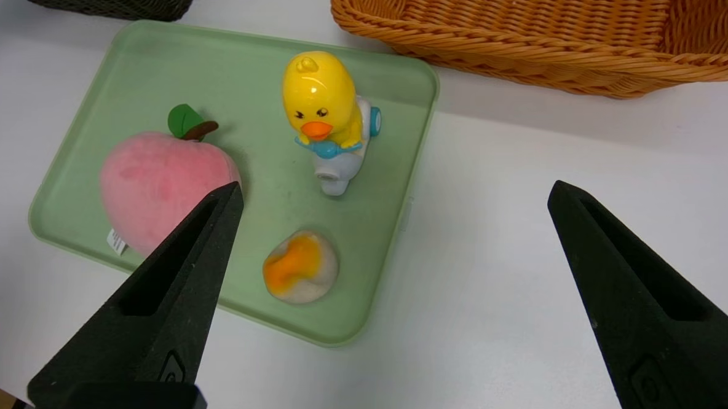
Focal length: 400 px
Compared with the spot at pixel (521, 197), is the spot at pixel (586, 381) closer to the camera?
Yes.

Could you estimate how far the spot at pixel (24, 147) is from the camera? Round it.
That's 0.46 meters.

What's the spatial distance between the spot at pixel (370, 61) and the spot at pixel (586, 381)? Round it.
Roughly 0.33 meters.

Please compute the straight-line distance between the spot at pixel (521, 197) and the spot at pixel (5, 349). Round it.
About 0.51 meters, straight-line.

Which is the more faraway one, the spot at pixel (5, 349) or the spot at pixel (328, 159)?
The spot at pixel (5, 349) is further away.

Find the distance between the spot at pixel (370, 61) and the camera. Round it.
Maybe 0.40 meters.

Depth reading at the spot at pixel (205, 153)? Round it.
Depth: 0.32 meters.

How long would a straight line from the spot at pixel (205, 153) to the spot at pixel (24, 147) be? Round it.
I get 0.30 meters.

